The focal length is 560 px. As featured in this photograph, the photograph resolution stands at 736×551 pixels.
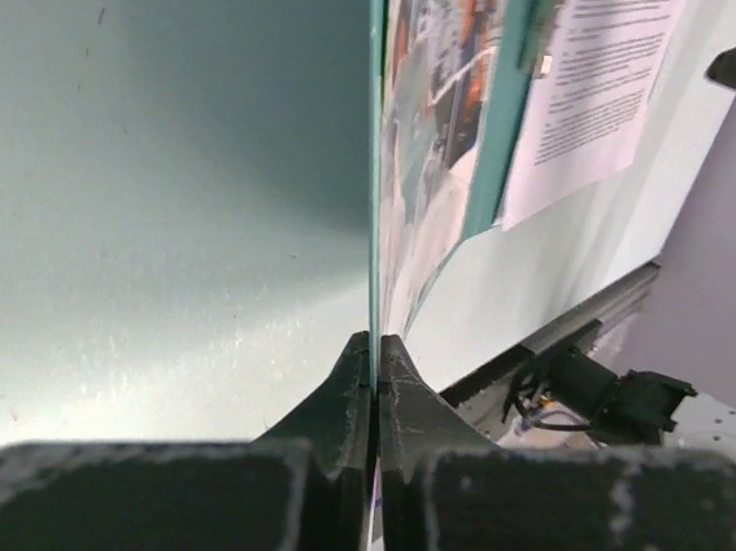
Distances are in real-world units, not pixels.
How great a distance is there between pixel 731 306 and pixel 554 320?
0.375 metres

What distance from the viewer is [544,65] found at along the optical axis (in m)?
0.312

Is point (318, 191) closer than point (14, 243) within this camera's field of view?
No

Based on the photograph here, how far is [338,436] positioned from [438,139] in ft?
0.686

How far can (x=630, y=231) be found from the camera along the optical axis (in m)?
0.609

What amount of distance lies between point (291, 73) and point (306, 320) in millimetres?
121

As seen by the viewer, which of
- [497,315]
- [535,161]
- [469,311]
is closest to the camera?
[535,161]

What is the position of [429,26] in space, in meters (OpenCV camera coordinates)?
(0.025, -0.100, 0.222)

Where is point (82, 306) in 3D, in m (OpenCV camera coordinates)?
(-0.095, 0.010, 0.187)

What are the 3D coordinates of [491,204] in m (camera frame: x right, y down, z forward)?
(0.078, -0.045, 0.348)

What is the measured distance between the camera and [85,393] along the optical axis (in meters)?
0.204

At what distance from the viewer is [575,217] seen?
1.534 ft

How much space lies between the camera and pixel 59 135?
156mm

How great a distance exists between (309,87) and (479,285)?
0.754 feet

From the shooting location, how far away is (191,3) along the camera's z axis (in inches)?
6.43

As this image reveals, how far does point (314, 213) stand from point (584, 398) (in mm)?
463

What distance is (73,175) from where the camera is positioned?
0.164 m

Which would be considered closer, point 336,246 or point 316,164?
point 316,164

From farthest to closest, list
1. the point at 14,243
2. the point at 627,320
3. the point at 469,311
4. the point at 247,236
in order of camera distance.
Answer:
the point at 627,320 > the point at 469,311 > the point at 247,236 > the point at 14,243

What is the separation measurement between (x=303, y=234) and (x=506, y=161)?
0.153 m

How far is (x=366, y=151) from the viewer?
0.244 m

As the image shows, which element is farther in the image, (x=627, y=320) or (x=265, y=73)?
(x=627, y=320)

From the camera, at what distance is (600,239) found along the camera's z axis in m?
0.543
